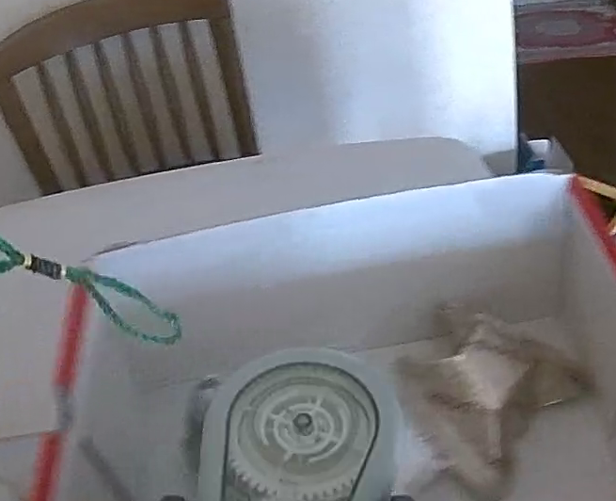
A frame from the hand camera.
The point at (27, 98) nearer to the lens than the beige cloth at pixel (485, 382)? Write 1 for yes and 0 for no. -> 0
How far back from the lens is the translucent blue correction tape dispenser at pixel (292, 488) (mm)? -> 124
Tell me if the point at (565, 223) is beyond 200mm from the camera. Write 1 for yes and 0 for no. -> 1
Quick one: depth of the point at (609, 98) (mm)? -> 2201
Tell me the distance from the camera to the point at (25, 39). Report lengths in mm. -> 1127
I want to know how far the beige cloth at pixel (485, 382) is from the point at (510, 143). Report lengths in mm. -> 1219
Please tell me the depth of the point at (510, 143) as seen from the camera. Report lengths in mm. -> 1481
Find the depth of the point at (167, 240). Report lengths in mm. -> 380
